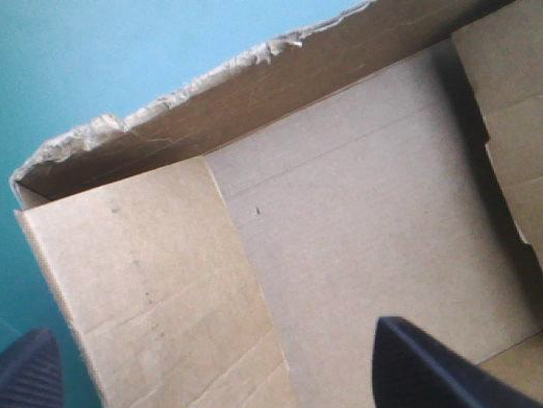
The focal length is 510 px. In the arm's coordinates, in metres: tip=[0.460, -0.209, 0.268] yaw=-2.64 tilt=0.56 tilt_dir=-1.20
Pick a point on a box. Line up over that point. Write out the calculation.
Box: at (331, 183)
Where the gripper would land: (189, 338)
Gap right in the image ≈ 0.089 m
Gap up in the image ≈ 0.092 m
Image right, in the arm's axes = (cos(yaw), sin(yaw)) = (cos(-2.64), sin(-2.64)) = (-0.877, -0.481)
Image up, in the arm's axes = (-sin(yaw), cos(yaw)) = (0.481, -0.877)
Move = gap right × image right + gap up × image up = 0.089 × (-0.877, -0.481) + 0.092 × (0.481, -0.877) = (-0.034, -0.123) m
Target = tip + move = (0.460, -0.209) + (-0.034, -0.123) = (0.426, -0.332) m
Length of the move = √((-0.034)² + (-0.123)²) = 0.128 m
Lined up already (within 0.02 m)? 0.128 ≥ 0.02, so no
